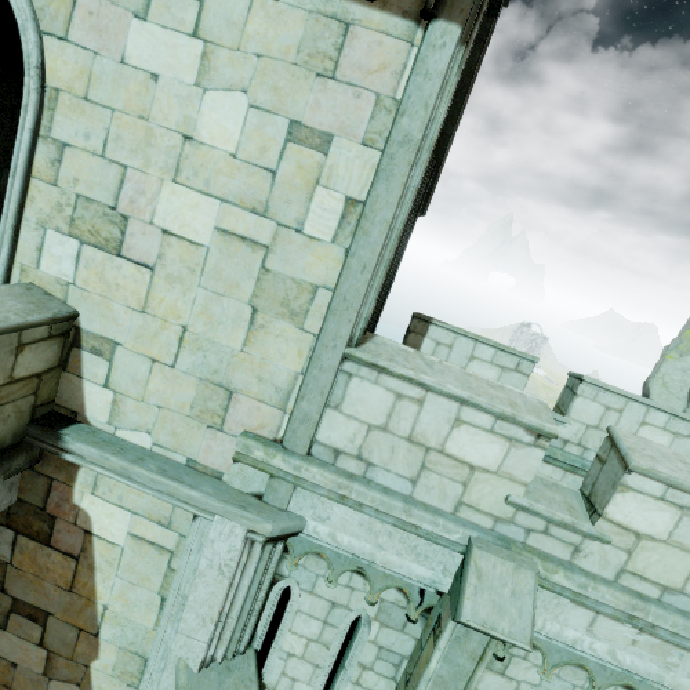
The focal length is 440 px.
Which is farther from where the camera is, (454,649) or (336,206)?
(454,649)

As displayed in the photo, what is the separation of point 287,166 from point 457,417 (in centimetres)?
292

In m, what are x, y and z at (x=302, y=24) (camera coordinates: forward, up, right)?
(3.80, 2.88, -0.37)

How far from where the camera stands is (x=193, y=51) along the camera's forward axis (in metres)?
4.00

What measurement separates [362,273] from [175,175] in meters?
2.08

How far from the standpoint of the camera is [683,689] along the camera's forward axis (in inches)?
178

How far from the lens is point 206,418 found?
4818 mm

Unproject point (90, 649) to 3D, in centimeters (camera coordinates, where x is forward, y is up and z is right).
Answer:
(578, -372, -312)

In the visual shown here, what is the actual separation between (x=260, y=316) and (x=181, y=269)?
3.07 ft

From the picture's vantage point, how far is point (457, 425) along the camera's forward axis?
4.37 metres

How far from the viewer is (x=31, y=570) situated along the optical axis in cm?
567

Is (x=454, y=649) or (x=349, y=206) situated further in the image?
(x=454, y=649)

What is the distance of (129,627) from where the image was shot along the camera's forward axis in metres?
5.61

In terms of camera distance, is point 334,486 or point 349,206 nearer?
point 349,206

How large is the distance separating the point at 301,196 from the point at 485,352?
4659 mm

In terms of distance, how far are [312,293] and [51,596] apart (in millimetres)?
5021

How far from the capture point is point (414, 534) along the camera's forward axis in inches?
180

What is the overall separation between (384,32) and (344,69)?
46 cm

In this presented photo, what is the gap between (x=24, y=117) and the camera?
4391 millimetres

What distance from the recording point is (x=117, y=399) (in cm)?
495

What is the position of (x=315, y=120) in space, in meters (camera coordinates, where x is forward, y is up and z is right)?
(3.96, 2.07, -0.27)
